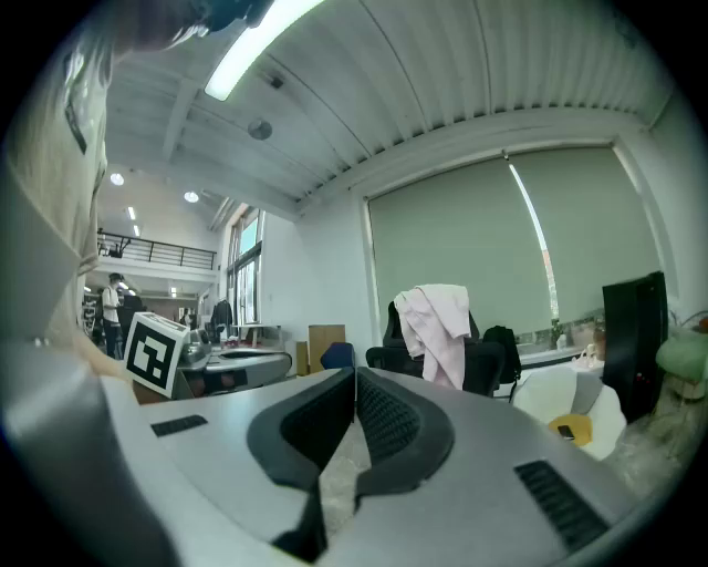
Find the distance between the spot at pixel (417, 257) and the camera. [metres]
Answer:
1.73 m from the camera.
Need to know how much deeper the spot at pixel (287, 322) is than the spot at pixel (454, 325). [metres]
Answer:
Something like 2.17 m.
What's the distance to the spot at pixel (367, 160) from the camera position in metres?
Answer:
About 1.83 m.
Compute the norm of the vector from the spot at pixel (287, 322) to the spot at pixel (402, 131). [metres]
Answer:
It's about 3.05 m.
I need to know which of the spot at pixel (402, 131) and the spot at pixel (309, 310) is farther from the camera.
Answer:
the spot at pixel (309, 310)
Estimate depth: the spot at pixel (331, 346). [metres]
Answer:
Estimated at 1.80 m.
